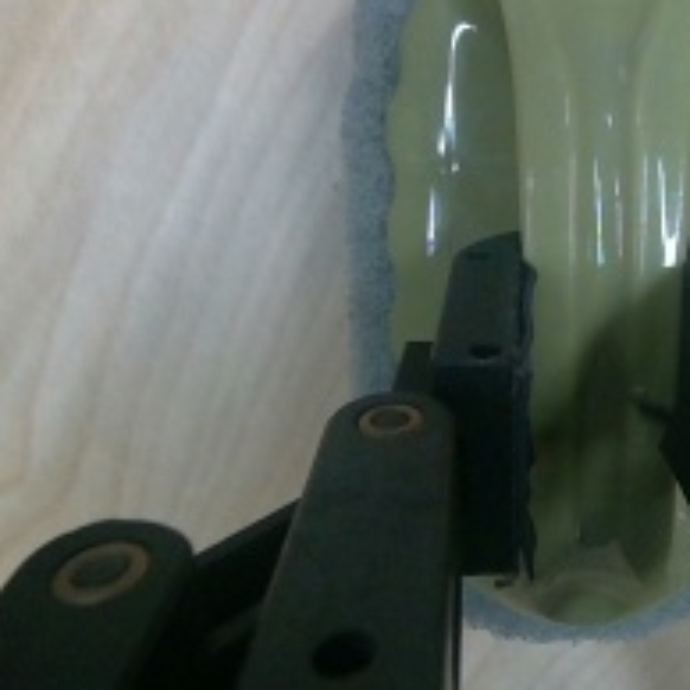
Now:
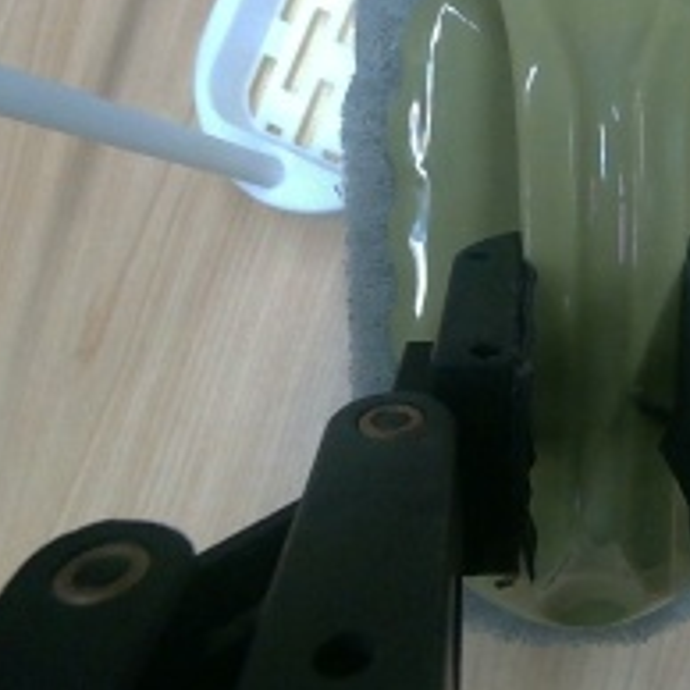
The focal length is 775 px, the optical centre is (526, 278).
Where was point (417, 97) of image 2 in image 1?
moved
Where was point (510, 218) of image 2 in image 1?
moved
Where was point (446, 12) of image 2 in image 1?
moved
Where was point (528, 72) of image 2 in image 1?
moved
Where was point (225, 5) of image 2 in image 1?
out of view
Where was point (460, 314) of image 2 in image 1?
on the gripper
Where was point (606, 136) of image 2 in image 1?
moved
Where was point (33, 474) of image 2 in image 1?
out of view
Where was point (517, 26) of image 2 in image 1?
moved
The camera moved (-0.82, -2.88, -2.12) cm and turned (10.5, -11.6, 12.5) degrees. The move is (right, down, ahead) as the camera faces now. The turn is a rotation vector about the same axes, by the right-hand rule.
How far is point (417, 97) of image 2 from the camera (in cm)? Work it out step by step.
In image 1: it moved, so can't triangulate
Depth by eye ≈ 11.3 cm
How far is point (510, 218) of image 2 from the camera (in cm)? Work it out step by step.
In image 1: it moved, so can't triangulate
Depth by eye ≈ 11.0 cm
